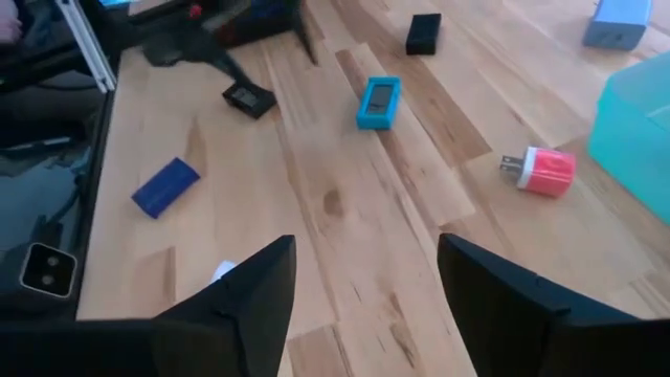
**Scanning upward from the bottom edge of the image, which of the small red-and-white plug-like block @ (545, 169) or the blue block @ (618, 26) do you hit first? Format: JSON**
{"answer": "the small red-and-white plug-like block"}

**With the camera turning leftward, would whatever is at the centre of the current view leave the shot later or earlier than the blue block @ (618, 26)? Format: JSON**
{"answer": "later"}

**Suppose the small red-and-white plug-like block @ (545, 169) moved straight down the image without any sideways drift. Would it end up in the right half of the frame? Format: JSON**
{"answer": "yes"}

